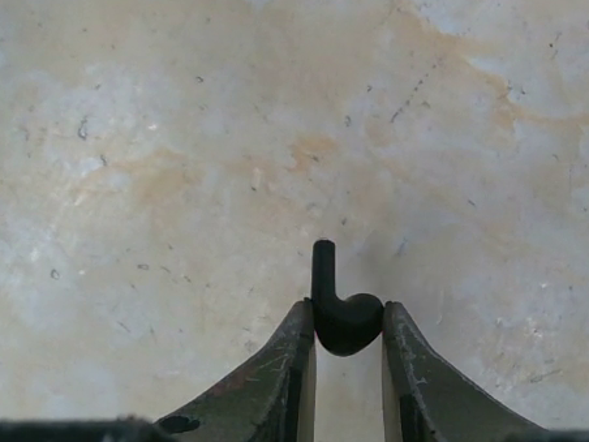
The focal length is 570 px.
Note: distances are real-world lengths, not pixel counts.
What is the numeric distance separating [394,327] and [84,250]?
0.110 m

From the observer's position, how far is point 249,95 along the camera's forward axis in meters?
0.179

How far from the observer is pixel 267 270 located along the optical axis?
17.7 cm

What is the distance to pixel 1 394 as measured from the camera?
0.625ft

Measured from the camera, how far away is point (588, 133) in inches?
6.33

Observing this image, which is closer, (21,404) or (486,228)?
(486,228)

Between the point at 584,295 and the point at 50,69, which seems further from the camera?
the point at 50,69

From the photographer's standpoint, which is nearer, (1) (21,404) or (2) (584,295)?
(2) (584,295)

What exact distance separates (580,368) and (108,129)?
164 mm

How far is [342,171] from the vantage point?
0.173 m

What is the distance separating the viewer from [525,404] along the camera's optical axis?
0.162 m

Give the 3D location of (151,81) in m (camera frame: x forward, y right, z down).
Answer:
(0.184, -0.044, -0.043)

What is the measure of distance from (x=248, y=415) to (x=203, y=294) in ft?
0.341

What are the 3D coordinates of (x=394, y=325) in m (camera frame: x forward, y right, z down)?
(0.124, 0.022, 0.023)

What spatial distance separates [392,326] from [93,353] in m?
0.108

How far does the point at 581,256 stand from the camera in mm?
160

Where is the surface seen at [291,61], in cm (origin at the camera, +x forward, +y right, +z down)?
(17.7, 0.0, -4.9)

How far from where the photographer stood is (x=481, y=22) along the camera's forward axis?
16.7cm

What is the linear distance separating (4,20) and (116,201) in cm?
6.8

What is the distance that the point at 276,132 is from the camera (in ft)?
0.580

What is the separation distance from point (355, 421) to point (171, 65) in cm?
12.4
